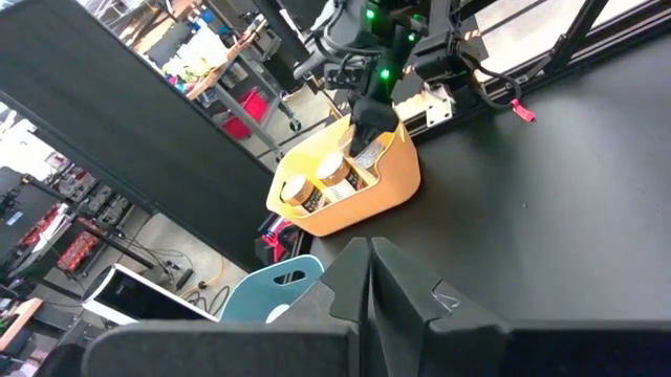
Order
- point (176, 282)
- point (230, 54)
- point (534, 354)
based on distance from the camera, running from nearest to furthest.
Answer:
1. point (534, 354)
2. point (176, 282)
3. point (230, 54)

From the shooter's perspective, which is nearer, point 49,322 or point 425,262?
point 425,262

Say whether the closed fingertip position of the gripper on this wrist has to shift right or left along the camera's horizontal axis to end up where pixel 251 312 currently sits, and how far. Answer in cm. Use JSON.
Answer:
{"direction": "left", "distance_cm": 14.4}

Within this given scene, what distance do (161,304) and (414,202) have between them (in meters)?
1.14

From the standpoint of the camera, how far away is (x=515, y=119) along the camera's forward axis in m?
0.55

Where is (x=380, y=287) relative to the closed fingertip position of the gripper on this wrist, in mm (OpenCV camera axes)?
(1, 6, -22)

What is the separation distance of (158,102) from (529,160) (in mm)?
1749

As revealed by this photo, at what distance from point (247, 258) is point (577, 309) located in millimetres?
1721

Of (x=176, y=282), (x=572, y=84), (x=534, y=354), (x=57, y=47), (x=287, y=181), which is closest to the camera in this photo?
(x=534, y=354)

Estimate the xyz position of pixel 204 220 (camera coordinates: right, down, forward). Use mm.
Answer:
(-686, 147, 1742)

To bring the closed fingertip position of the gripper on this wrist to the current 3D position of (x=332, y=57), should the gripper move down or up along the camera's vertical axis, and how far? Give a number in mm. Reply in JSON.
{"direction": "up", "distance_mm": 210}

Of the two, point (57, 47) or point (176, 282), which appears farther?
point (176, 282)

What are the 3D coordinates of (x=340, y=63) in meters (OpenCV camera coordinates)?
(0.003, -0.185, 0.486)

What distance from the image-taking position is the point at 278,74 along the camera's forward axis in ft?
13.29

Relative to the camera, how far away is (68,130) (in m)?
1.38

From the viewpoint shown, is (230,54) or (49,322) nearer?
(49,322)

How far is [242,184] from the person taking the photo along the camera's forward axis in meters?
1.96

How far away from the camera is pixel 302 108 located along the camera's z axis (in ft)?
12.01

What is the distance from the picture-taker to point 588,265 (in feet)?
1.16

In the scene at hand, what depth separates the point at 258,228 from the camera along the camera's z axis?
1.96 m

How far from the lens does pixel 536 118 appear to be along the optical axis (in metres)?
0.53

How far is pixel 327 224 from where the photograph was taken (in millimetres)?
628

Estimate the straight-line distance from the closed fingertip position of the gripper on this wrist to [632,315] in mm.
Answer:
337

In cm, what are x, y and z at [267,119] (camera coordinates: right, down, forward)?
(-74.8, -76.5, 359.9)

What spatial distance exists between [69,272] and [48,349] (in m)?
2.12

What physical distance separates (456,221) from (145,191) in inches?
58.98

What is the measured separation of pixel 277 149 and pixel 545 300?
314.7 cm
